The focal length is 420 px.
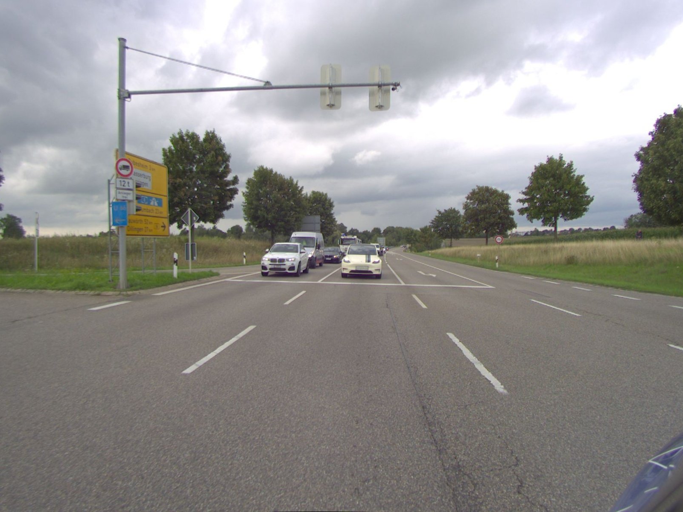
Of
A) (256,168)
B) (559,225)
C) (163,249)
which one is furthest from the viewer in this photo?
(256,168)

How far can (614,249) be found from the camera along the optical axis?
89.1 ft

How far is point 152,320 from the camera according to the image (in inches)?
314

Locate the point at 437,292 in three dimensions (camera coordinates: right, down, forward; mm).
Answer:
(3131, 1132, 14051)

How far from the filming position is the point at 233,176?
38400 mm

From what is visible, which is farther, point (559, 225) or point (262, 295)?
point (559, 225)

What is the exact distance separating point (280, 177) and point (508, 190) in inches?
1408

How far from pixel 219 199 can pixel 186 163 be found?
13.6ft

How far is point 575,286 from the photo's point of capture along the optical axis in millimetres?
17564

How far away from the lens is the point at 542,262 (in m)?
33.2

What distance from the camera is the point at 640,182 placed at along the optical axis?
143 feet

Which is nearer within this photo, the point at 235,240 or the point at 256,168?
the point at 235,240

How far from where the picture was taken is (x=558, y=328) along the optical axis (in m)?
8.00

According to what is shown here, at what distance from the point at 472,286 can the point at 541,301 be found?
407 centimetres

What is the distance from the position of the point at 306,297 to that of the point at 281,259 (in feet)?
27.1

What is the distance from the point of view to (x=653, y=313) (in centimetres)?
1037

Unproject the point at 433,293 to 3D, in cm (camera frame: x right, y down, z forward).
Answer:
(286, 114, 1347)

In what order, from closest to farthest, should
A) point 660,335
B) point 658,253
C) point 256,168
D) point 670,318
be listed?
point 660,335, point 670,318, point 658,253, point 256,168

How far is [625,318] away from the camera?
951 centimetres

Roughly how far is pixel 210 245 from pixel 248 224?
12.2 meters

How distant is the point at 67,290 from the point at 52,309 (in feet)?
12.5

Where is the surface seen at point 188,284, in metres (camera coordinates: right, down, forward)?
(-5.48, 0.98, 14.89)

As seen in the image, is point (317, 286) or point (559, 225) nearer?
point (317, 286)
